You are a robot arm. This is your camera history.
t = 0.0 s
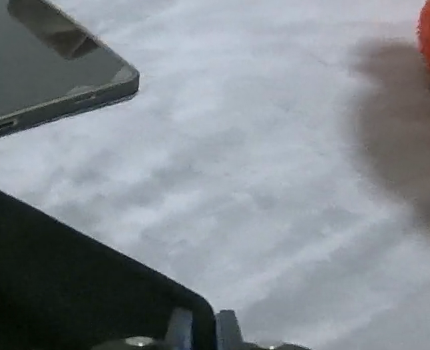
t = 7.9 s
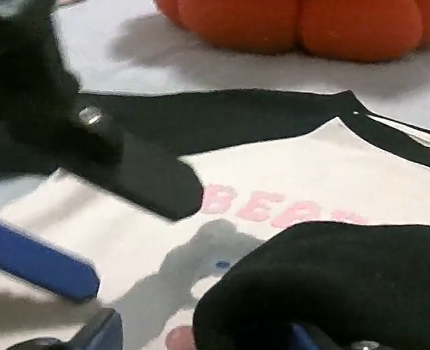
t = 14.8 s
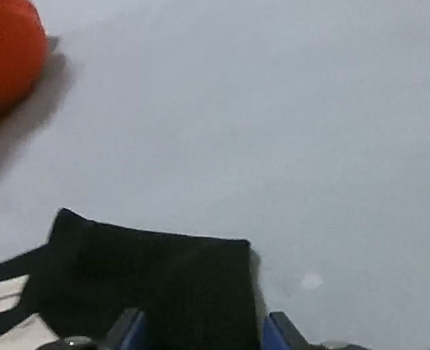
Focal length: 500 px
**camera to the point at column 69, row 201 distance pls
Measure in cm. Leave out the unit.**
28.4

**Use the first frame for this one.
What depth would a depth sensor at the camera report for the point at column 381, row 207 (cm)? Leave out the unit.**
21.6

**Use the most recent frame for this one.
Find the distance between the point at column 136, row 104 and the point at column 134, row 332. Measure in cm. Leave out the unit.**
24.6

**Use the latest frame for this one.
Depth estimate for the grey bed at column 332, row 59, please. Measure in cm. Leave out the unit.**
29.7

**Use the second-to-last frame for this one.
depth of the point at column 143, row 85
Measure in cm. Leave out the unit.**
41.9

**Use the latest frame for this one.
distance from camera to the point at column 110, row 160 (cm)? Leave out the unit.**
30.0

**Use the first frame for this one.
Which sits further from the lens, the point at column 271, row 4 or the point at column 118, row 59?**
point at column 271, row 4

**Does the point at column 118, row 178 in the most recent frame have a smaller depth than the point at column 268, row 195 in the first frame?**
no

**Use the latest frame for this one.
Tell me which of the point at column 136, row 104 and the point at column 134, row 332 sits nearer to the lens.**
point at column 134, row 332

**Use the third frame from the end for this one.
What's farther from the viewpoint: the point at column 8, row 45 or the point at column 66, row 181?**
point at column 8, row 45

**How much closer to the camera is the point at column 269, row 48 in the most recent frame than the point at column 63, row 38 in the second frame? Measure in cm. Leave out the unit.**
24.0

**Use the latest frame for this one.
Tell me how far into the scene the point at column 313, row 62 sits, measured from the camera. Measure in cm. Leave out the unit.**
30.2

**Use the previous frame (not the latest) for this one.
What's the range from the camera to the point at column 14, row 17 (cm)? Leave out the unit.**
8.9

